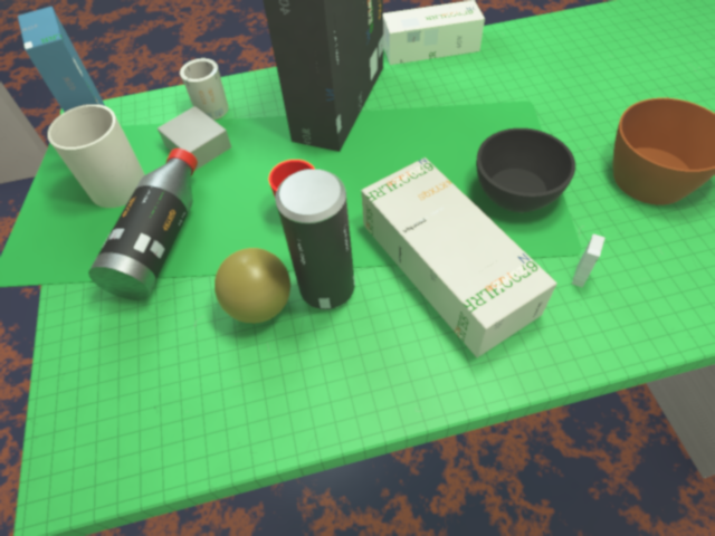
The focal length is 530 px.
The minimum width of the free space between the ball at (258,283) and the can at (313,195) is 5 millimeters.
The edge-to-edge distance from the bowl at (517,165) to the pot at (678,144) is 46 millimeters.
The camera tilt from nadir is 35°.
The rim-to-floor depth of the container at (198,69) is 54 millimeters.
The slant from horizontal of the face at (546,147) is 78°.
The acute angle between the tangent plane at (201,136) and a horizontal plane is 1°.
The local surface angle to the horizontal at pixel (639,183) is 75°.
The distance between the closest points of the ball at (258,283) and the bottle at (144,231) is 64 millimeters.
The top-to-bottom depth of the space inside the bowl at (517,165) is 40 millimeters.
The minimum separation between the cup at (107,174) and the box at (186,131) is 41 millimeters.
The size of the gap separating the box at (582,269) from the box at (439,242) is 46 millimeters.
